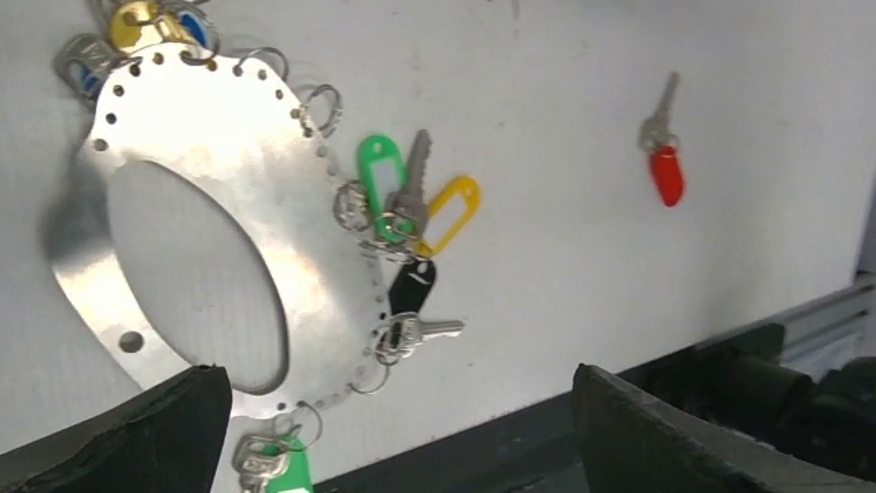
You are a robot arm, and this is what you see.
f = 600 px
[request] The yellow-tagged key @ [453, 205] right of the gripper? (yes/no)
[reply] Yes.
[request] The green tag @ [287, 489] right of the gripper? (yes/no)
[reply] No.
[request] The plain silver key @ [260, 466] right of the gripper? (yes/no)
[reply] No.
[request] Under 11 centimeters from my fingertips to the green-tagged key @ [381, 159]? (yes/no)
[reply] No.
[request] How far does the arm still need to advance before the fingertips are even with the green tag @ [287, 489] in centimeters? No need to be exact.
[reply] Approx. 3 centimeters.
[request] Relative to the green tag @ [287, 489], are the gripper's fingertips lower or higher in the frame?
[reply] Higher.
